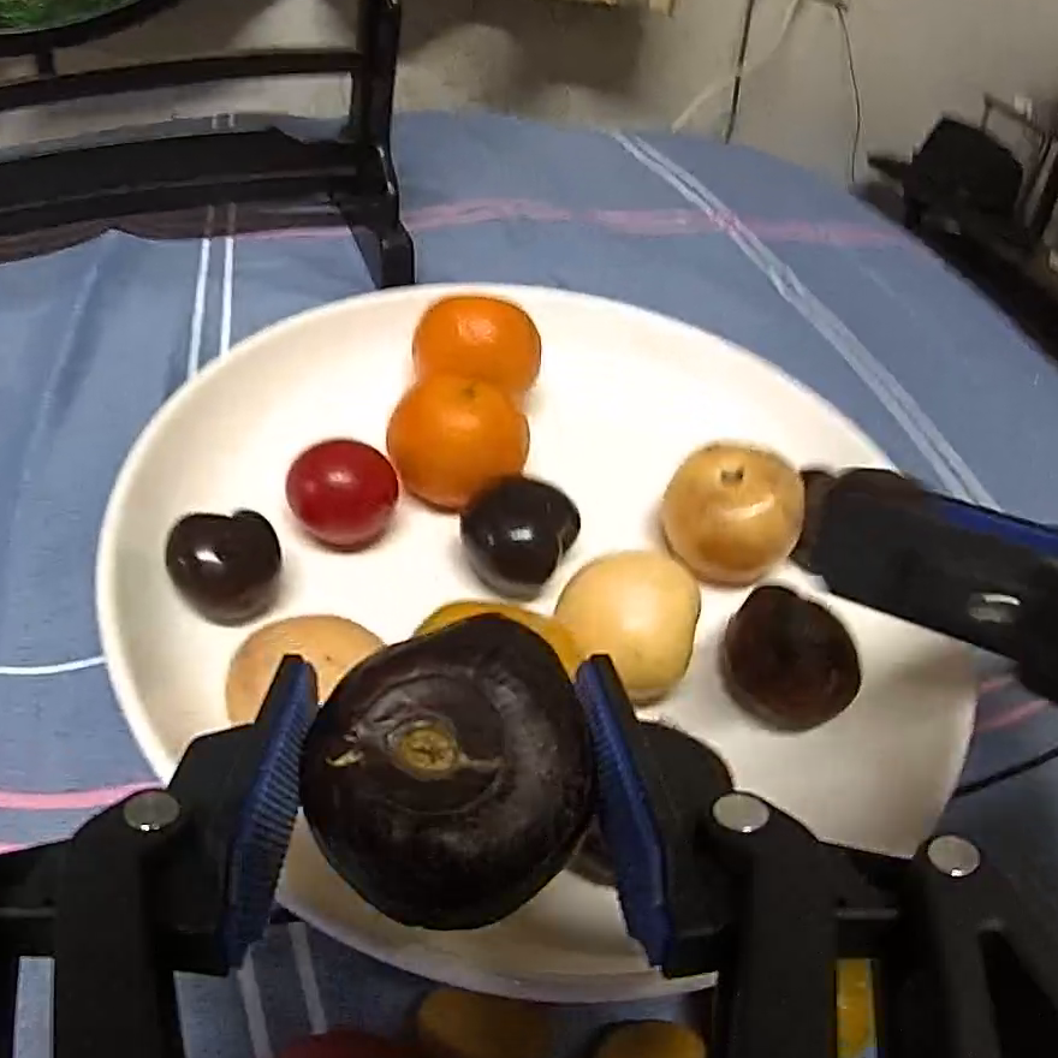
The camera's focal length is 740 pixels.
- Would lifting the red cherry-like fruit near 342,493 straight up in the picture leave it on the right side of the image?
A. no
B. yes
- A
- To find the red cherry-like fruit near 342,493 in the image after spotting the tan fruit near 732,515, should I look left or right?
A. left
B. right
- A
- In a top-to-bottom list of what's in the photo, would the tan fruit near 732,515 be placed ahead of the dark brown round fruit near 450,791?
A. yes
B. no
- A
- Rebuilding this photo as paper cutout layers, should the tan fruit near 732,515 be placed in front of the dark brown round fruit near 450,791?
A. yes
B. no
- B
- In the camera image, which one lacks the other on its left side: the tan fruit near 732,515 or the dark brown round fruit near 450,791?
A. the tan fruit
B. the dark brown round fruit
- B
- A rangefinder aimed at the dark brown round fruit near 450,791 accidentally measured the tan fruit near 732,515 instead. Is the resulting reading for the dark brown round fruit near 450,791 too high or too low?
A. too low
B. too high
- B
